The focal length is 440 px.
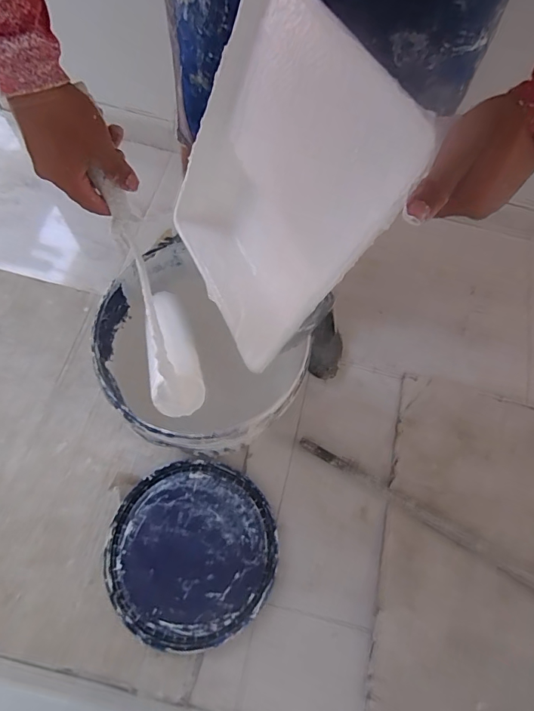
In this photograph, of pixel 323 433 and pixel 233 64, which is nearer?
pixel 233 64

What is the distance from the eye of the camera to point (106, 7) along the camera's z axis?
0.947 metres

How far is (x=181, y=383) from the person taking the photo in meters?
0.481

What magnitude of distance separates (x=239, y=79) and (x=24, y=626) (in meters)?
0.924

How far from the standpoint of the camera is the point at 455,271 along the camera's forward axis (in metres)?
1.067

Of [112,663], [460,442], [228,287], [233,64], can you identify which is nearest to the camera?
[233,64]

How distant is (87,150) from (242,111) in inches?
7.54

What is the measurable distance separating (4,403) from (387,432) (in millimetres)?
803

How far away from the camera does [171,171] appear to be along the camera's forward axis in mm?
1161

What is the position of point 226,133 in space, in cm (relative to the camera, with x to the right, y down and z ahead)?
(-4.8, -27.0, 51.4)

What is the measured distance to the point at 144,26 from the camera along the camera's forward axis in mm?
1002

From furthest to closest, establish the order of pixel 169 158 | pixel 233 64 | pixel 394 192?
pixel 169 158 > pixel 233 64 > pixel 394 192

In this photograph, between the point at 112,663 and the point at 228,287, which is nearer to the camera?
the point at 228,287

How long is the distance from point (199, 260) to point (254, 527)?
1.749 ft

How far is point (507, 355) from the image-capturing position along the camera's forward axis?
1.018m

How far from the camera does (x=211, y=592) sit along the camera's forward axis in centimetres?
83.5

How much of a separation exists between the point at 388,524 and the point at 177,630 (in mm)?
433

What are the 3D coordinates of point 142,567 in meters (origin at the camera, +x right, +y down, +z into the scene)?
(-0.226, 0.383, 0.823)

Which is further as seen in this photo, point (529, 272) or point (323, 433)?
point (529, 272)

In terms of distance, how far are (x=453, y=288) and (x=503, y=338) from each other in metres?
0.164

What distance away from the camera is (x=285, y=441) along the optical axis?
93.2cm

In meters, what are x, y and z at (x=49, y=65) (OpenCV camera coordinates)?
(-0.175, -0.235, 0.340)

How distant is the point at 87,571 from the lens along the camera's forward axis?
0.823 meters
